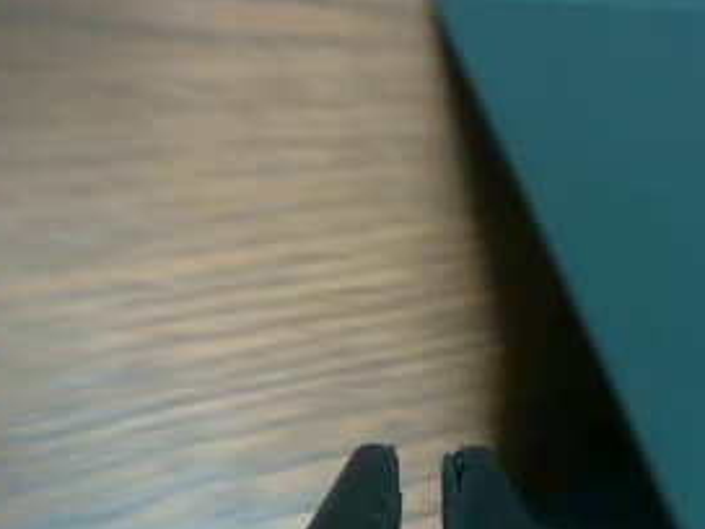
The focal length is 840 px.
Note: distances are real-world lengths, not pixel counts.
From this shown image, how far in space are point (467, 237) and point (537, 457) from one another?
77 mm

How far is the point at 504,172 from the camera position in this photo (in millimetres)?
276

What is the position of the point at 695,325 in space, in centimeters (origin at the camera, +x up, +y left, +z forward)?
(-1.8, -10.0, 23.8)

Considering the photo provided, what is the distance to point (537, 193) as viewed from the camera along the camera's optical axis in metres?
0.243

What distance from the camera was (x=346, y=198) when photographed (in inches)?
9.77

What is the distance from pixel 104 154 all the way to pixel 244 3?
58mm

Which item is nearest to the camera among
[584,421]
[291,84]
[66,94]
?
[66,94]

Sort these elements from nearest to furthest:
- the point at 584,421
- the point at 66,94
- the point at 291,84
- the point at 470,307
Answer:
the point at 66,94 → the point at 291,84 → the point at 470,307 → the point at 584,421

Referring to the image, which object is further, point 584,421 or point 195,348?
point 584,421

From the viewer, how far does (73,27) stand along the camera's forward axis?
0.699ft

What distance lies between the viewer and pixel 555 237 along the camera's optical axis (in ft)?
0.775

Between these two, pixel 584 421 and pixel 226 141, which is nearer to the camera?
pixel 226 141

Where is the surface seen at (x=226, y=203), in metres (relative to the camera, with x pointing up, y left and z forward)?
(0.017, 0.033, 0.230)

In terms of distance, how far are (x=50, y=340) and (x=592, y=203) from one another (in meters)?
0.153

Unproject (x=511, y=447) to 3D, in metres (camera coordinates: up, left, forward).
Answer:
(-0.059, -0.052, 0.274)

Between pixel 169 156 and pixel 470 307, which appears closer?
pixel 169 156

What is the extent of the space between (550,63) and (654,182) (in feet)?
0.174

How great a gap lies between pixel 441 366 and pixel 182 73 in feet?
0.379

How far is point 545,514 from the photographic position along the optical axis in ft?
0.891

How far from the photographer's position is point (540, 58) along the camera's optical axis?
0.275m

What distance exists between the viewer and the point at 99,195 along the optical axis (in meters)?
0.215

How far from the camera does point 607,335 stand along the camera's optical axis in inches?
8.83

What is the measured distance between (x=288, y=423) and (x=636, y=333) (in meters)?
0.099
